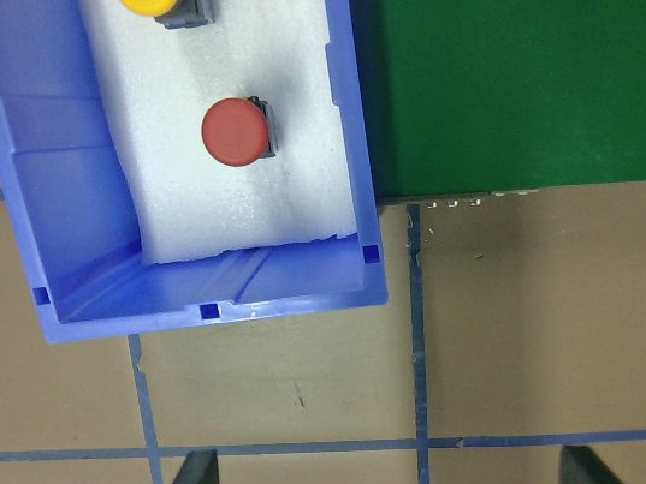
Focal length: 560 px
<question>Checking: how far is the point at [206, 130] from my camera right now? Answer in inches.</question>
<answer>From where the picture was taken, the point at [206, 130] is about 12.6 inches away.</answer>
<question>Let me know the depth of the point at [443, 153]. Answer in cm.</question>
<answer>In this image, the depth of the point at [443, 153] is roughly 34.9 centimetres.</answer>
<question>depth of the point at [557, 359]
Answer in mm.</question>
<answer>From the viewpoint of this photo, the point at [557, 359] is 448 millimetres away.</answer>
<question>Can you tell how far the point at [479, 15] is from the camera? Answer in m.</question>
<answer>The distance between the lens and the point at [479, 15] is 0.332 metres.</answer>
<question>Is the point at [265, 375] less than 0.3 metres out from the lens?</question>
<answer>No</answer>
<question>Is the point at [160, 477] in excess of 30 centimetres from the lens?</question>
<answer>Yes</answer>
